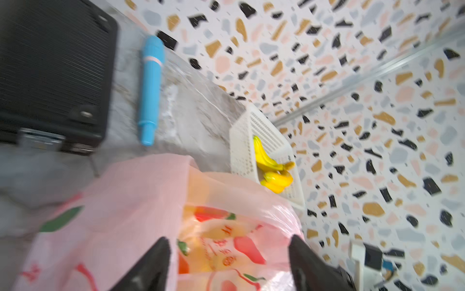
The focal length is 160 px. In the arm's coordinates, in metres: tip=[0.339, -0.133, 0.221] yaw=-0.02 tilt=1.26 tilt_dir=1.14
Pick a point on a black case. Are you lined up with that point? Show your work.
Black case: pixel (58, 35)
Spot straight below the gripper: (124, 255)
Gap right in the image: about -0.143 m
Gap up in the image: about 0.200 m
Image right, in the arm's axes = (cos(yaw), sin(yaw)) = (cos(-0.02), sin(-0.02)) = (1.000, -0.020)
Image up, in the arm's axes = (-sin(yaw), cos(yaw)) = (0.020, 1.000)
Move = gap right * image right + gap up * image up = -0.143 * (1.000, -0.020) + 0.200 * (0.020, 1.000) = (-0.139, 0.203) m
Target = tip + move = (0.339, -0.133) + (-0.139, 0.203) = (0.200, 0.070) m
Distance to move = sqrt((-0.139)^2 + 0.203^2) = 0.246 m
Lined up (within 0.02 m)? 0.246 >= 0.02, so no
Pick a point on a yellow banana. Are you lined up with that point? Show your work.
Yellow banana: pixel (281, 179)
Spot straight below the gripper: (124, 255)
Gap right in the image: about 0.381 m
Gap up in the image: about 0.205 m
Image right, in the arm's axes = (cos(yaw), sin(yaw)) = (cos(-0.02), sin(-0.02)) = (1.000, -0.020)
Image up, in the arm's axes = (-sin(yaw), cos(yaw)) = (0.020, 1.000)
Move = gap right * image right + gap up * image up = 0.381 * (1.000, -0.020) + 0.205 * (0.020, 1.000) = (0.385, 0.197) m
Target = tip + move = (0.339, -0.133) + (0.385, 0.197) = (0.724, 0.064) m
Distance to move = sqrt(0.385^2 + 0.197^2) = 0.432 m
Lined up (within 0.02 m)? 0.432 >= 0.02, so no
